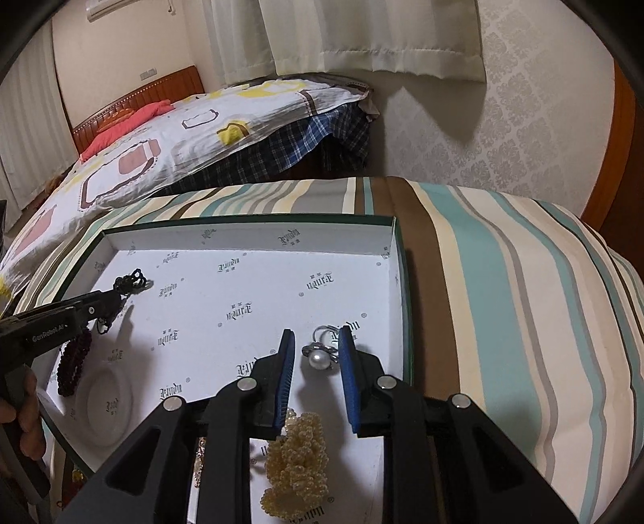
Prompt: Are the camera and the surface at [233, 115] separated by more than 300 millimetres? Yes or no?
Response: yes

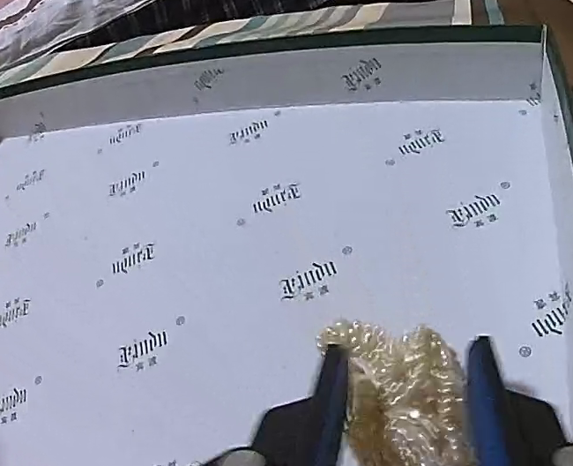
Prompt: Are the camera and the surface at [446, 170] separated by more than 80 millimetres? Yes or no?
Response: yes

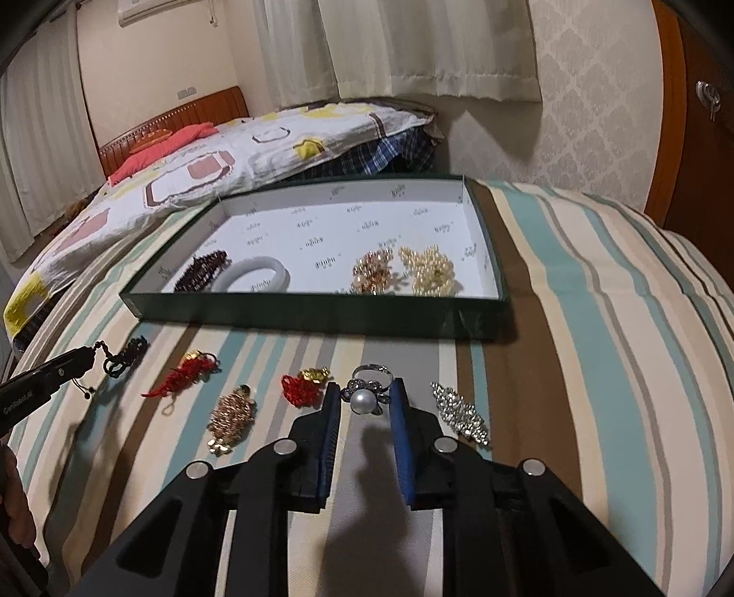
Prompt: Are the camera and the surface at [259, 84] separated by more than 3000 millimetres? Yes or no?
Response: no

